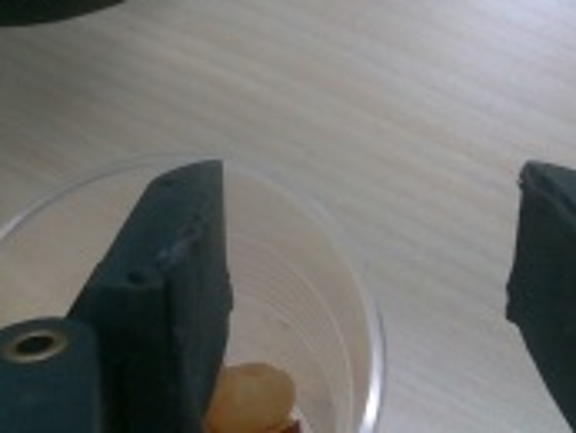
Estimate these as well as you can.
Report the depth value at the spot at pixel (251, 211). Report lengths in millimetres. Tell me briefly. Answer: Close to 235 mm.
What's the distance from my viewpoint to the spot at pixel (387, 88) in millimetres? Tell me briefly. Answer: About 262 mm.
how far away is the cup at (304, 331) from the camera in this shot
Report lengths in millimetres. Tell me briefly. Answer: It's about 216 mm away.
